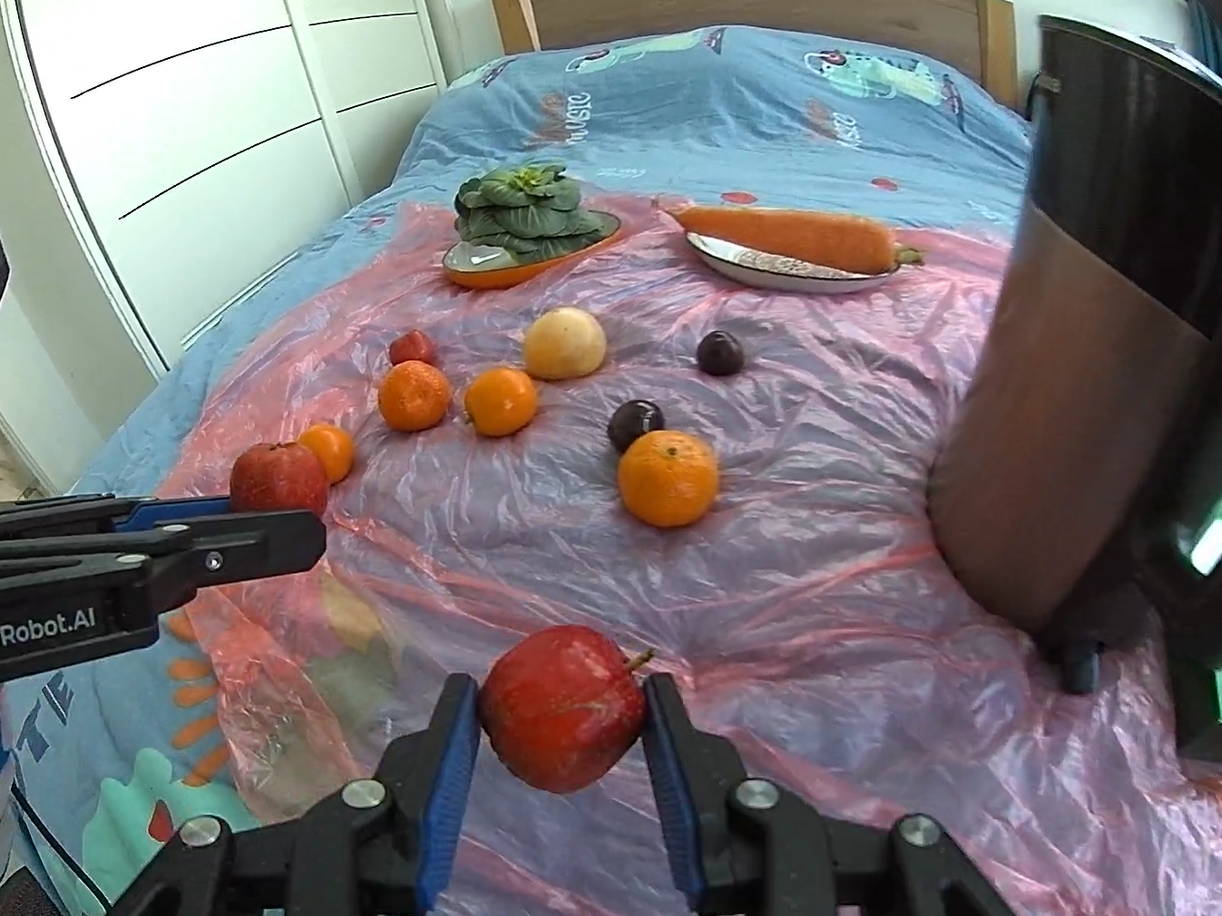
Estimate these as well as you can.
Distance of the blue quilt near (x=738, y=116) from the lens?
756 millimeters
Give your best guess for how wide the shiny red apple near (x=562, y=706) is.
33 millimeters
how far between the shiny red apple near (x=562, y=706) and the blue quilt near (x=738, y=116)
1087 millimeters
